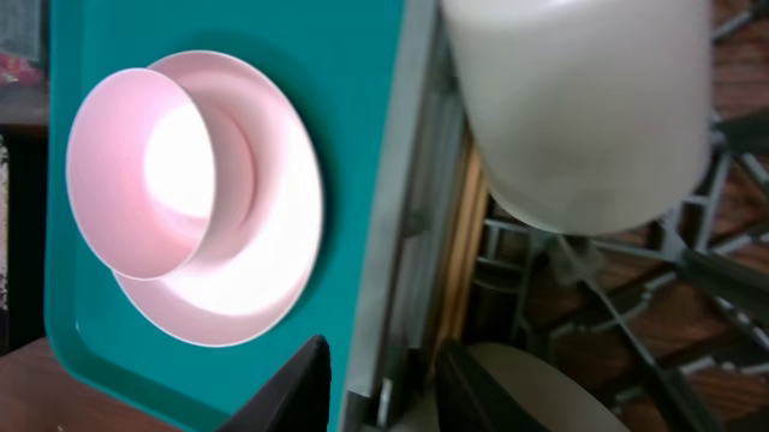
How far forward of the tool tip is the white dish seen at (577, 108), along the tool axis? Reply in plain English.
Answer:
For the fingertips to be even with the white dish, the arm must advance 2.9 cm.
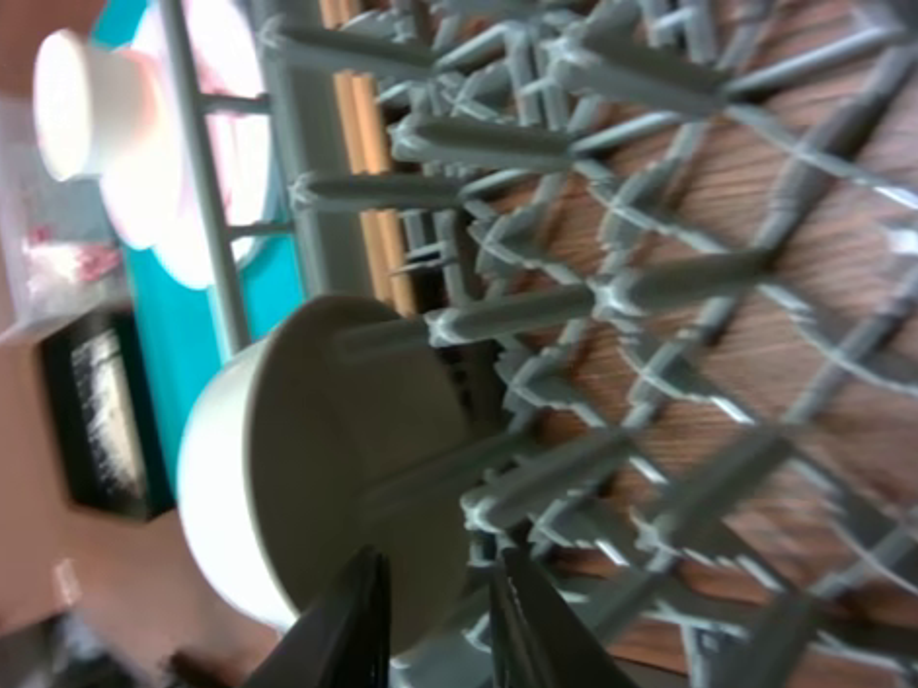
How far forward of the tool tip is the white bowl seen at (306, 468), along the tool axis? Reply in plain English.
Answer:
For the fingertips to be even with the white bowl seen at (306, 468), the arm must advance 8.0 cm.
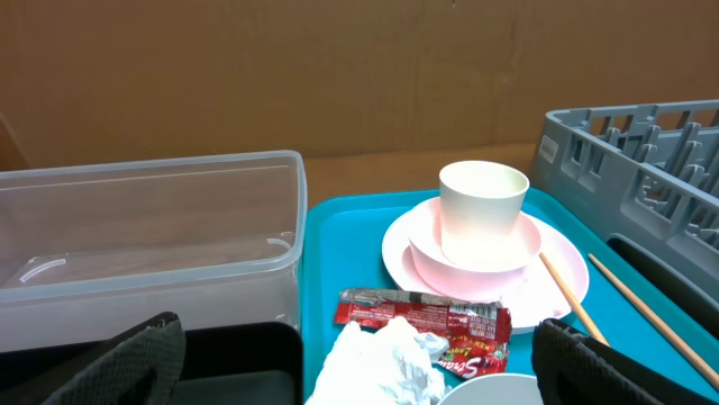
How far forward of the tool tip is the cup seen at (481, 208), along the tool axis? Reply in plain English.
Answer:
For the fingertips to be even with the cup seen at (481, 208), the arm must advance 19.7 cm.
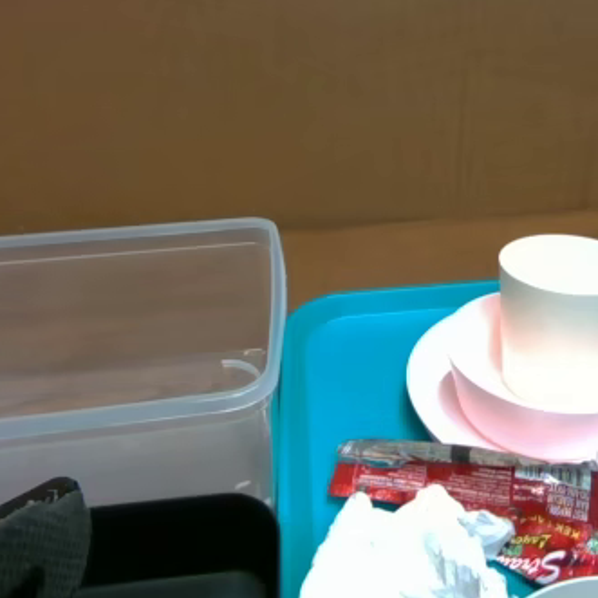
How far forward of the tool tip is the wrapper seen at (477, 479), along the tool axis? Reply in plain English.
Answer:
For the fingertips to be even with the wrapper seen at (477, 479), the arm must advance 13.7 cm.
